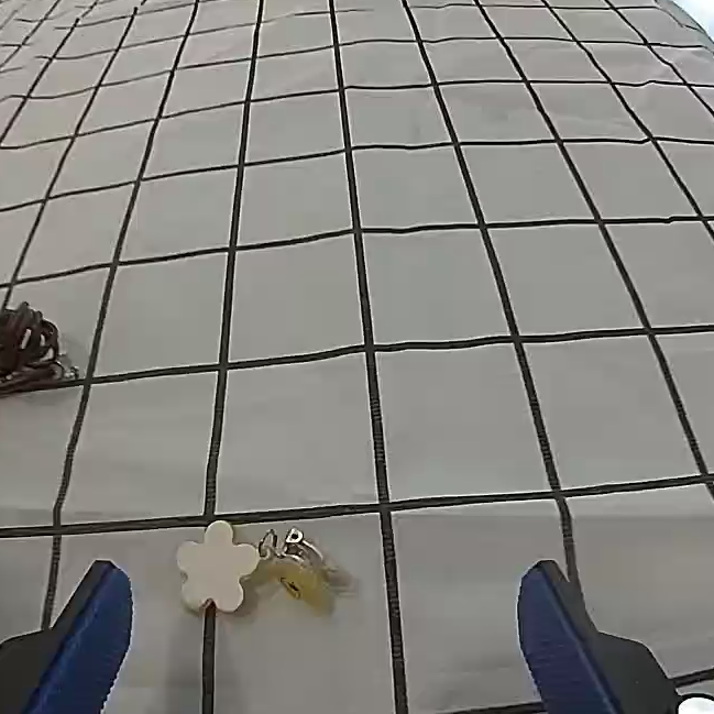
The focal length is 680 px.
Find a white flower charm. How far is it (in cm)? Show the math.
Pixel: (213, 568)
Endpoints: (218, 520), (218, 610)
Span in pixels = 610 - 520 = 90 px
Physical span ≈ 2.0 cm
Distance = focal length * physical span / span in pixels = 680 * 2.0 / 90 = 15.1 cm
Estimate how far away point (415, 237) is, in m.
0.20
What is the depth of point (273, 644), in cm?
13.4
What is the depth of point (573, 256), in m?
0.19
